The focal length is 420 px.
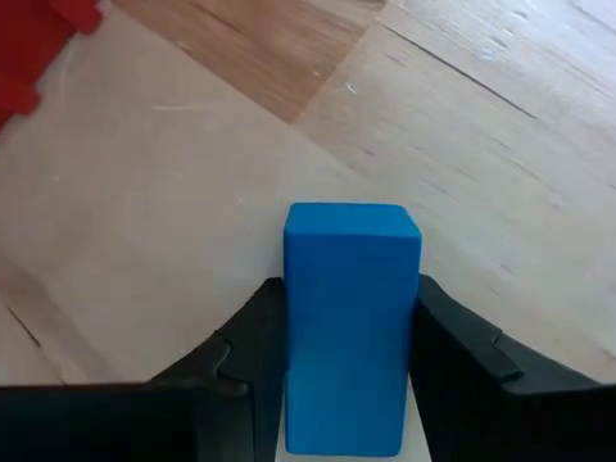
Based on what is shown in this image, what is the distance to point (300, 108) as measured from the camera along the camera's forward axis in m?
0.118

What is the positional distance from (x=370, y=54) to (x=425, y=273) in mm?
63

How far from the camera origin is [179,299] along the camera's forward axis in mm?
117

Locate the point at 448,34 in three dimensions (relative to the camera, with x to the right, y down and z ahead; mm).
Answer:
(39, -55, 114)

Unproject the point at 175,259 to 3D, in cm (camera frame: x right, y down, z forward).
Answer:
(-3.7, 0.8, 11.8)

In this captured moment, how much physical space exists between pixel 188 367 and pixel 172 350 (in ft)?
0.190

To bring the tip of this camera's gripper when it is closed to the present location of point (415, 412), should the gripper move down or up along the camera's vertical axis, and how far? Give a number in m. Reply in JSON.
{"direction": "down", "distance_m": 0.028}

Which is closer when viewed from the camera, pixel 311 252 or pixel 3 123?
pixel 311 252

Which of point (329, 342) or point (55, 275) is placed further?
point (55, 275)

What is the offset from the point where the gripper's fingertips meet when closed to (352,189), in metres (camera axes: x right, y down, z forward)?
(0.000, -0.030, 0.005)

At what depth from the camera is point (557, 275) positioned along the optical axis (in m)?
0.105

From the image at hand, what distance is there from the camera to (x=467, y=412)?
0.220ft

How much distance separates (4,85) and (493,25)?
5.30 inches

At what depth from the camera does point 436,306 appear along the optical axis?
87 millimetres

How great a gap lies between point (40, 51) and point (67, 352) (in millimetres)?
87

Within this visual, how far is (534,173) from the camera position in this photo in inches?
4.25

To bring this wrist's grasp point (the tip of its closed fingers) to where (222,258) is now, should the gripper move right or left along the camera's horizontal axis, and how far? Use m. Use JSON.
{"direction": "left", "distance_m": 0.036}

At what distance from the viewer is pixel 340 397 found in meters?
0.097

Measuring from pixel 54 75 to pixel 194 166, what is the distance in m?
0.054

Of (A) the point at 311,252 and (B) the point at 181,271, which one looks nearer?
(A) the point at 311,252

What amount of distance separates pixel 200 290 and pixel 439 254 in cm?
6.6

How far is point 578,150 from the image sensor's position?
4.22 inches

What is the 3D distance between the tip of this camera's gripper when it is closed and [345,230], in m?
0.026

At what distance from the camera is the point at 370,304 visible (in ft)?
0.299

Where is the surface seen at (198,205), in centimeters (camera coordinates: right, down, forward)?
(-3.1, -0.7, 11.9)
